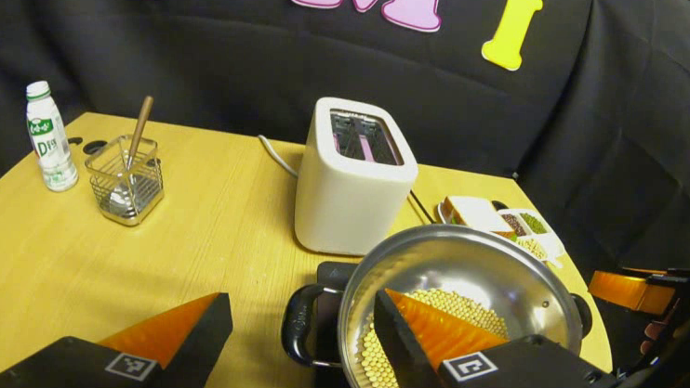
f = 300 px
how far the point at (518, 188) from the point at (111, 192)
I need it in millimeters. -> ~835 millimeters
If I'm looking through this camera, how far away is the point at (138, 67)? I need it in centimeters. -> ~51.7 centimeters
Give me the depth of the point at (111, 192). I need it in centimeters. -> ~29.8 centimeters
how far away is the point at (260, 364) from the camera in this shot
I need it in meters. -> ~0.262 meters
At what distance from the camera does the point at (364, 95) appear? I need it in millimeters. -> ~681 millimeters
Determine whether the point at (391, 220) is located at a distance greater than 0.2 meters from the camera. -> yes
